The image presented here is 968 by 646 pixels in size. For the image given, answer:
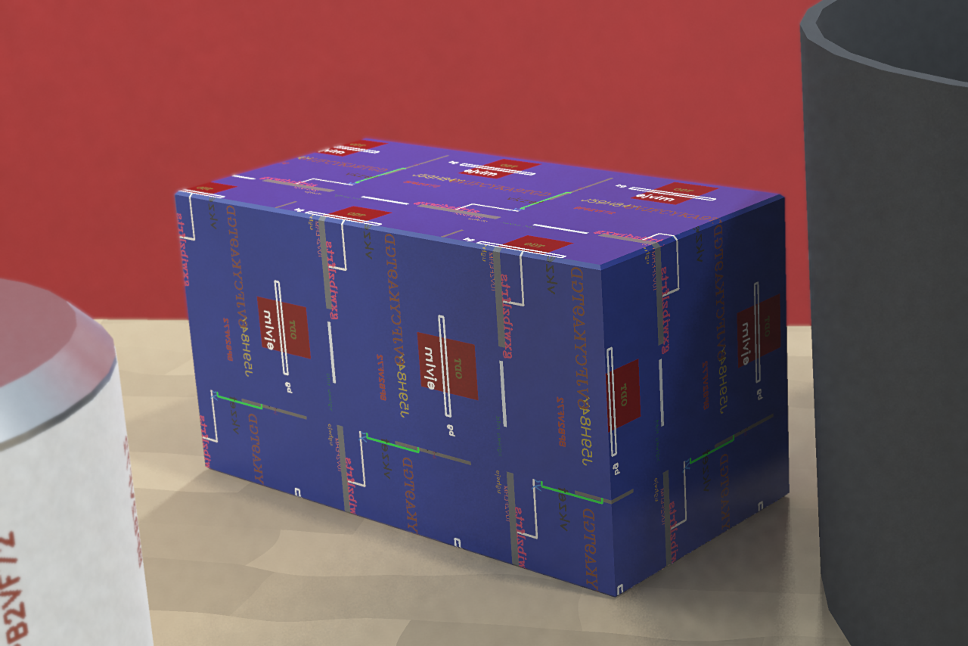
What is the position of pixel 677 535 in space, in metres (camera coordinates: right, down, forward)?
(0.041, 0.045, 0.406)

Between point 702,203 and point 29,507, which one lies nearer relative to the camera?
point 29,507

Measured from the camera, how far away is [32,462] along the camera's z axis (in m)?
0.202

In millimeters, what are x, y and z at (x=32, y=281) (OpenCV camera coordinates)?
(-700, -64, 2959)

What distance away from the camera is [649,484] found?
39.5cm

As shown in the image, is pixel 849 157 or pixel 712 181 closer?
pixel 849 157

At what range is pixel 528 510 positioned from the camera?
1.322 feet

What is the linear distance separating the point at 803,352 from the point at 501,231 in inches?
6.28

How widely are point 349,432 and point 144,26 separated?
8.087 feet

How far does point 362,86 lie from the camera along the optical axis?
9.180 ft

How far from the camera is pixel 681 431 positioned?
0.401 m

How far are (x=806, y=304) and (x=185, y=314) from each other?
94.4 cm

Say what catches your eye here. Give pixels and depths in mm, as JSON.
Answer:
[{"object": "box", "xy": [494, 350], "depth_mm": 397}]

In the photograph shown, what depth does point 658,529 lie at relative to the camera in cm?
40.0

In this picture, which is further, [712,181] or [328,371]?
[712,181]

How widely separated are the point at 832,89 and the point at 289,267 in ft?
0.483

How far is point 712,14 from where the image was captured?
2703 millimetres

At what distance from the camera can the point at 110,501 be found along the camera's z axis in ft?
0.713
